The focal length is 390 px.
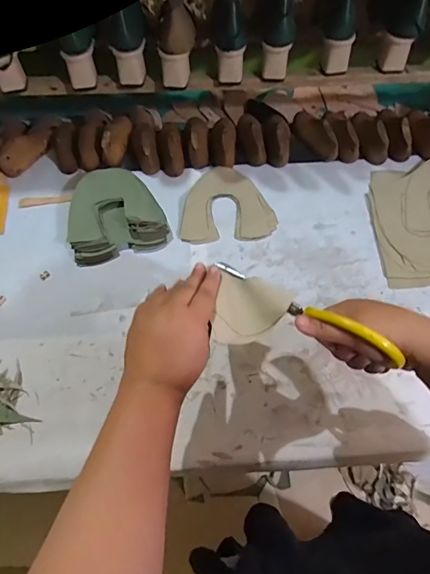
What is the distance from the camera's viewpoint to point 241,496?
119.1 centimetres

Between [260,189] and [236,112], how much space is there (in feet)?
1.454

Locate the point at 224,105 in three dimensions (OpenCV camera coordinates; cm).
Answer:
(2.6, -50.4, 111.4)

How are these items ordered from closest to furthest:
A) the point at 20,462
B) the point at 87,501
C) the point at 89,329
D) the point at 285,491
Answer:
the point at 87,501 < the point at 20,462 < the point at 89,329 < the point at 285,491

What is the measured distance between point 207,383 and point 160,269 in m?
0.220

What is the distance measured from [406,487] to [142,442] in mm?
1149

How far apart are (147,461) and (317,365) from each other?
35.2 cm

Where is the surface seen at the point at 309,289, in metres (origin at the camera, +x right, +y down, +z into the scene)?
(0.160, 0.005, 0.672)

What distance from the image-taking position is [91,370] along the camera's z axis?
2.021ft

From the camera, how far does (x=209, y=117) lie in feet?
3.553

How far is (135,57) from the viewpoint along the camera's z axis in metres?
0.743

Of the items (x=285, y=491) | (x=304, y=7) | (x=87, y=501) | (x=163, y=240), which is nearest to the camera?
(x=87, y=501)

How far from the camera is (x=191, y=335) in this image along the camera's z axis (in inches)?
15.02

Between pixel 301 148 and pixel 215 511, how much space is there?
104.9 cm

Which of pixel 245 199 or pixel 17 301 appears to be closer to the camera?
pixel 17 301

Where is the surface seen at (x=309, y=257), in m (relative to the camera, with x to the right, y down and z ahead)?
(0.167, -0.051, 0.698)

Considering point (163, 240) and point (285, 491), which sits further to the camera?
point (285, 491)

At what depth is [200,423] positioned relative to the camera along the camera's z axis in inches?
22.49

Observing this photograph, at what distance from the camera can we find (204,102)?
3.635ft

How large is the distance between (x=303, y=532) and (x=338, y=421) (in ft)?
2.673

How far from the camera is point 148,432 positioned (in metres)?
0.337

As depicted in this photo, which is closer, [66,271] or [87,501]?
[87,501]

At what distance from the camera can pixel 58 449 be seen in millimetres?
560
